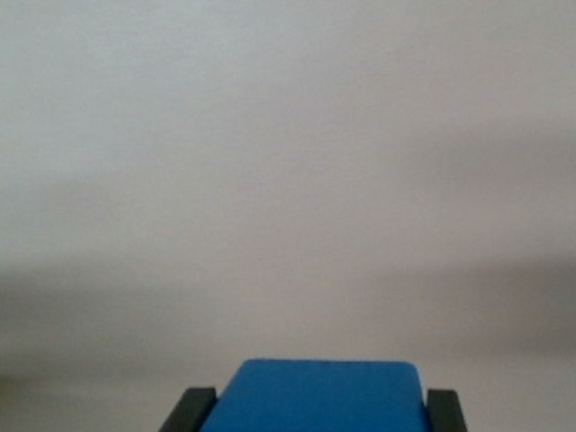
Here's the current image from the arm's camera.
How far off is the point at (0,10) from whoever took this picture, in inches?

I'd estimate 14.9 inches.

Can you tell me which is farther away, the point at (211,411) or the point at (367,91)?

I'd go with the point at (367,91).

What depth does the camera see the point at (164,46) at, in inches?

Looks like 14.3 inches.

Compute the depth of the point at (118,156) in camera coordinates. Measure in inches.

Around 15.1 inches.

